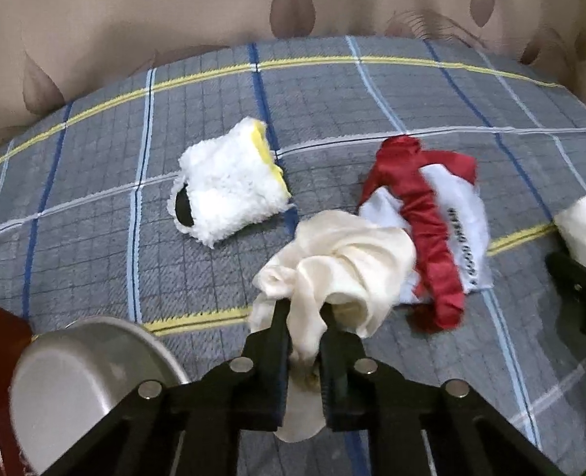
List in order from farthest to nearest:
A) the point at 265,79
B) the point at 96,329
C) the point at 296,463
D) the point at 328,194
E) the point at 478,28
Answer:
the point at 478,28 → the point at 265,79 → the point at 328,194 → the point at 96,329 → the point at 296,463

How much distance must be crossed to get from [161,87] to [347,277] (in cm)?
25.0

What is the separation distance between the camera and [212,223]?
0.153 metres

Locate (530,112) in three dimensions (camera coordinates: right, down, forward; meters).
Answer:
(0.286, -0.149, 0.249)

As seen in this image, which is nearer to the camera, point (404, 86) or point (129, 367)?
point (129, 367)

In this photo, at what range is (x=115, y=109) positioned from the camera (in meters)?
0.230

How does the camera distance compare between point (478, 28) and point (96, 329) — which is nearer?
point (96, 329)

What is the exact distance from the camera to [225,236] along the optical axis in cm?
16.2

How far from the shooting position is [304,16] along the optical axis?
9.64 inches

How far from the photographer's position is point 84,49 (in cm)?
19.4

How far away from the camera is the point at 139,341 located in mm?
139

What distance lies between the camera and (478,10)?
0.251 meters

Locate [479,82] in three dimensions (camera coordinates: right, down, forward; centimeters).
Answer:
(22.0, -18.3, 26.5)

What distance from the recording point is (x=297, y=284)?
0.109 metres

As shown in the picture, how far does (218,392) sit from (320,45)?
30.5 centimetres

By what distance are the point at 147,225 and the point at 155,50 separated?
0.192 m

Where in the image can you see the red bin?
(2, 339)

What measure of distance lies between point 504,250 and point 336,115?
16.4 cm
